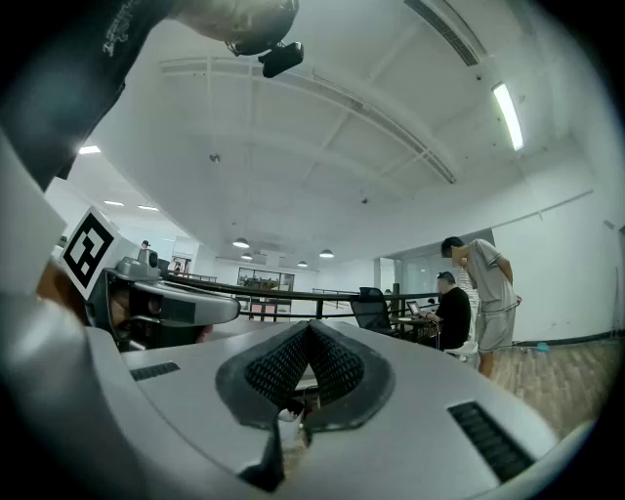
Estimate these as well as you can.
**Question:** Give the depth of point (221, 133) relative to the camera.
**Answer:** 2086 millimeters

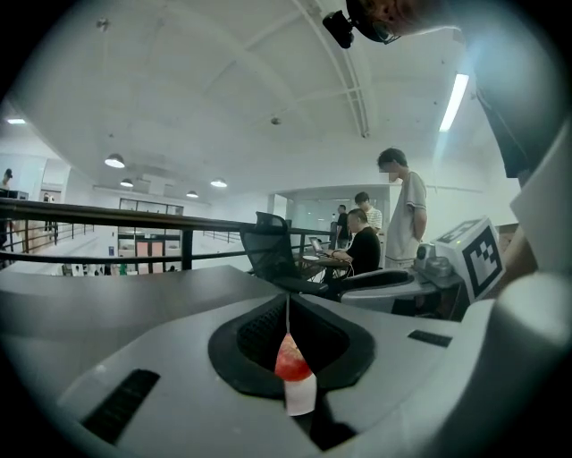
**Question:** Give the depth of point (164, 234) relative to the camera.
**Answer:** 5684 millimeters

